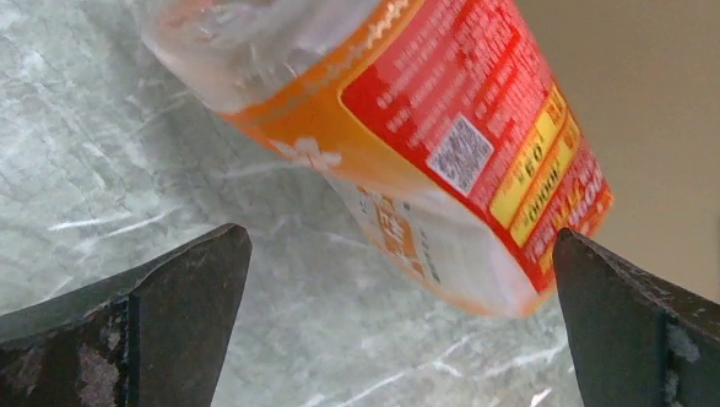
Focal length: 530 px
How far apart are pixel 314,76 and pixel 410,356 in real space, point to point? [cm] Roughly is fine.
21 cm.
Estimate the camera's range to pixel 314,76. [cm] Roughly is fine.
12 cm.
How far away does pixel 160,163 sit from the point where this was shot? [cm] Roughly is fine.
20 cm.
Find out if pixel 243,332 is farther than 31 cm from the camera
No.
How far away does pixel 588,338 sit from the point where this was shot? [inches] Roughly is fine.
5 in.
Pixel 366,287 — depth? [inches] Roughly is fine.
11 in.
